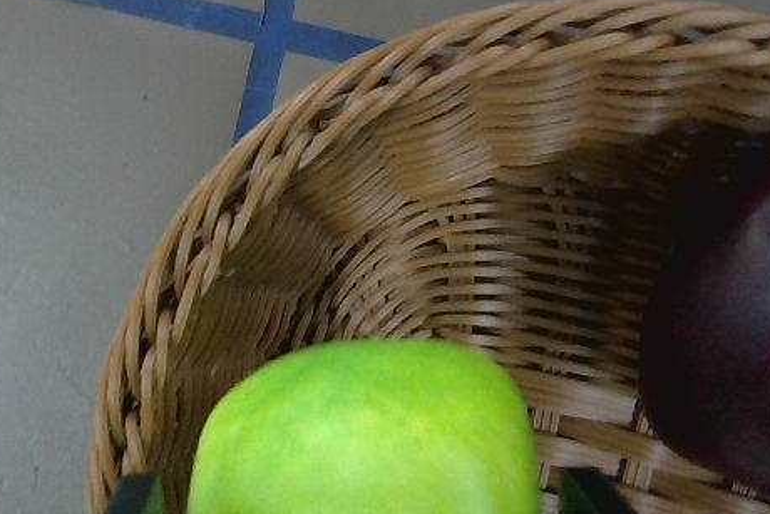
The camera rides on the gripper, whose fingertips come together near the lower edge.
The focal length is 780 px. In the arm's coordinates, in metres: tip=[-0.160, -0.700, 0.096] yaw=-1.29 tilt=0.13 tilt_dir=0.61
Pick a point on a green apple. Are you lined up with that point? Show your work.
Green apple: at (365, 474)
Spot straight below the gripper: (356, 489)
Error right in the picture ≈ 0.003 m
Error up in the picture ≈ 0.002 m
Picture right, in the arm's axes = (cos(yaw), sin(yaw)) = (cos(-1.29), sin(-1.29)) = (0.277, -0.961)
Picture up, in the arm's axes = (-sin(yaw), cos(yaw)) = (0.961, 0.277)
Move = error right × picture right + error up × picture up = 0.003 × (0.277, -0.961) + 0.002 × (0.961, 0.277) = (0.003, -0.002) m
Target = tip + move = (-0.160, -0.700) + (0.003, -0.002) = (-0.157, -0.702) m
Distance to move = √(0.003² + (-0.002)²) = 0.004 m
Lined up (within 0.02 m)? 0.004 < 0.02, so yes
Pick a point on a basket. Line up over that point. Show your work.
Basket: at (469, 186)
Spot straight below the gripper: (356, 489)
Error right in the picture ≈ 0.037 m
Error up in the picture ≈ 0.067 m
Picture right, in the arm's axes = (cos(yaw), sin(yaw)) = (cos(-1.29), sin(-1.29)) = (0.277, -0.961)
Picture up, in the arm's axes = (-sin(yaw), cos(yaw)) = (0.961, 0.277)
Move = error right × picture right + error up × picture up = 0.037 × (0.277, -0.961) + 0.067 × (0.961, 0.277) = (0.075, -0.017) m
Target = tip + move = (-0.160, -0.700) + (0.075, -0.017) = (-0.085, -0.717) m
Distance to move = √(0.075² + (-0.017)²) = 0.077 m
Lined up before moving (within 0.02 m)? 0.077 ≥ 0.02, so no
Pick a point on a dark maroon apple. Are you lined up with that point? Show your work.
Dark maroon apple: at (737, 327)
Spot straight below the gripper: (356, 489)
Error right in the picture ≈ 0.093 m
Error up in the picture ≈ 0.029 m
Picture right, in the arm's axes = (cos(yaw), sin(yaw)) = (cos(-1.29), sin(-1.29)) = (0.277, -0.961)
Picture up, in the arm's axes = (-sin(yaw), cos(yaw)) = (0.961, 0.277)
Move = error right × picture right + error up × picture up = 0.093 × (0.277, -0.961) + 0.029 × (0.961, 0.277) = (0.054, -0.081) m
Target = tip + move = (-0.160, -0.700) + (0.054, -0.081) = (-0.106, -0.781) m
Distance to move = √(0.054² + (-0.081)²) = 0.097 m
Lined up (within 0.02 m)? 0.097 ≥ 0.02, so no
